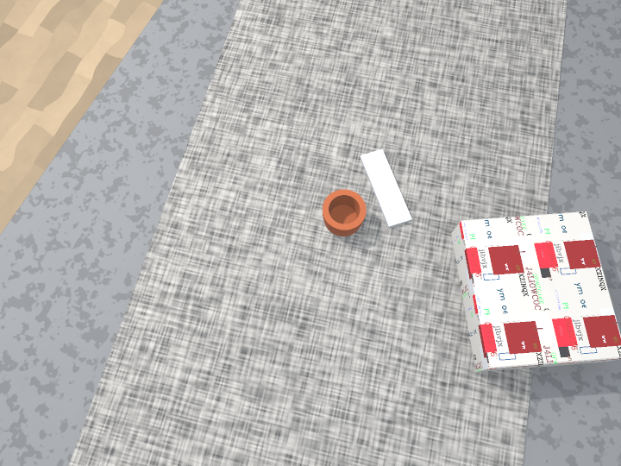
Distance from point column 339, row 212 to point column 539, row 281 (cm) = 15.2
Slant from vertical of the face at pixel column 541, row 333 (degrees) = 90
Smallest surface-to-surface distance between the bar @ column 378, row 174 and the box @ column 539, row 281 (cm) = 3.2
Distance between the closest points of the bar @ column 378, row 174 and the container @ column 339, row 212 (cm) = 1.5
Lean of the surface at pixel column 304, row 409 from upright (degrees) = 90
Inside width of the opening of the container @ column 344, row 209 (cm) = 2.4
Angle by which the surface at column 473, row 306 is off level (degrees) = 88
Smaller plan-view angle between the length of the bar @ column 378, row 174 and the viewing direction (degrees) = 17
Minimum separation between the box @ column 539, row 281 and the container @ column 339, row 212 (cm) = 6.8
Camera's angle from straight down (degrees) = 20
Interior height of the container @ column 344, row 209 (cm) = 1.7
